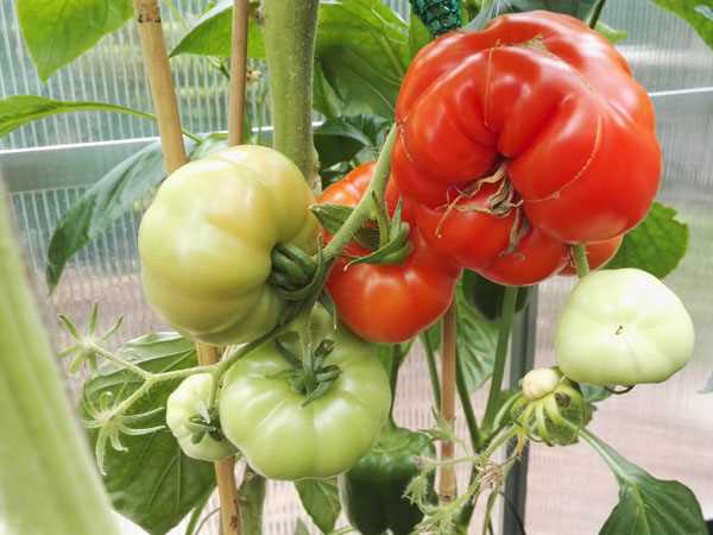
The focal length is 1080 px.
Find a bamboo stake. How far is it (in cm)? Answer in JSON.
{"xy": [448, 403], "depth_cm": 61.4}
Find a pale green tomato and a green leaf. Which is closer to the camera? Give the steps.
Pale green tomato: pixel (222, 243), depth: about 42.6 cm
Green leaf: pixel (112, 201), depth: about 66.0 cm
Depths: 42.6 < 66.0
Closer to the camera: pale green tomato
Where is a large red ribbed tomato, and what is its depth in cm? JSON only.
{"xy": [528, 128], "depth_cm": 42.6}
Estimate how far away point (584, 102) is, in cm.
42.0
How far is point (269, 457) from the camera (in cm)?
46.5
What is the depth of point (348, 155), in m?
0.700
